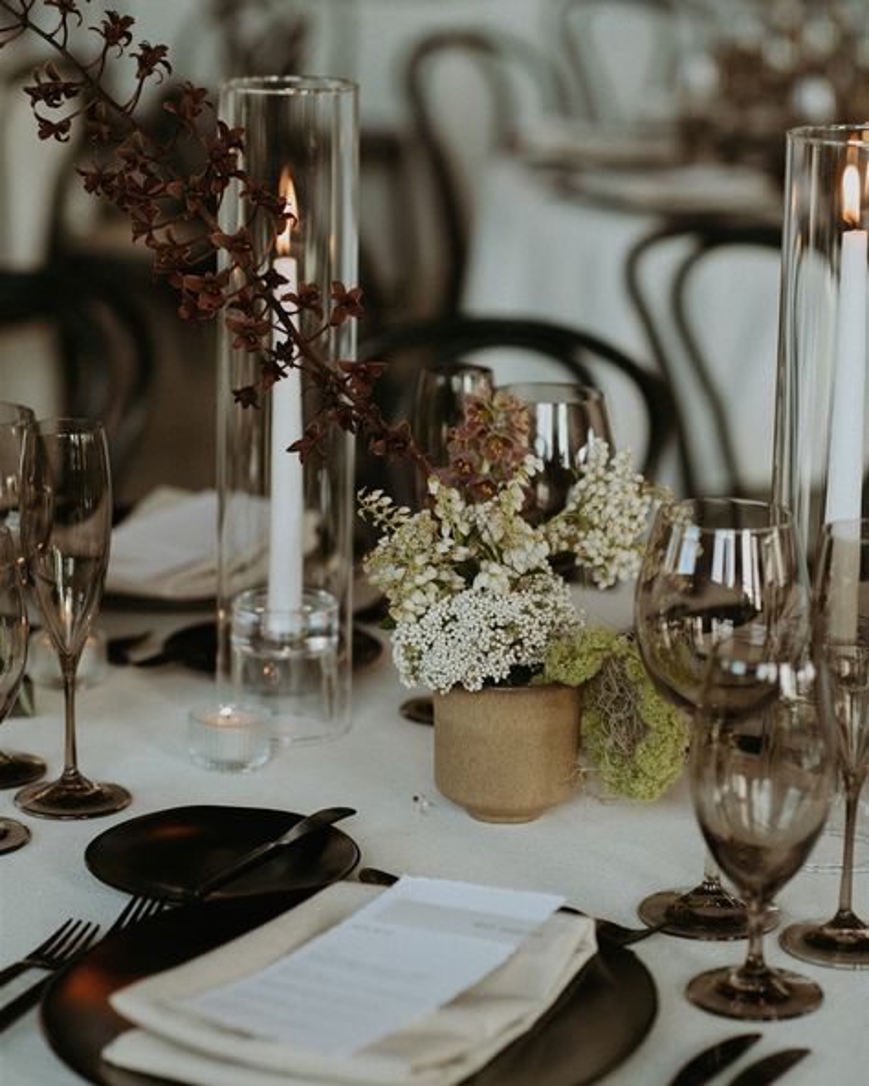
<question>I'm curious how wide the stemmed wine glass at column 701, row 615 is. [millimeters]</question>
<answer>82 millimeters</answer>
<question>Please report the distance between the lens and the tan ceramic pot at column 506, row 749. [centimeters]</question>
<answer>157.7 centimeters</answer>
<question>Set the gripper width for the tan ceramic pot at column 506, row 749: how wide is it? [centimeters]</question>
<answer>8.2 centimeters</answer>
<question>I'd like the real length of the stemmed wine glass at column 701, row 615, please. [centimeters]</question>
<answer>22.9 centimeters</answer>
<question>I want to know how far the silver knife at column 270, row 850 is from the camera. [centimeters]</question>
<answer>150.2 centimeters</answer>
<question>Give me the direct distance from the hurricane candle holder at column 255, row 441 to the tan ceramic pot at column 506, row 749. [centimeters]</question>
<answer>31.2 centimeters</answer>
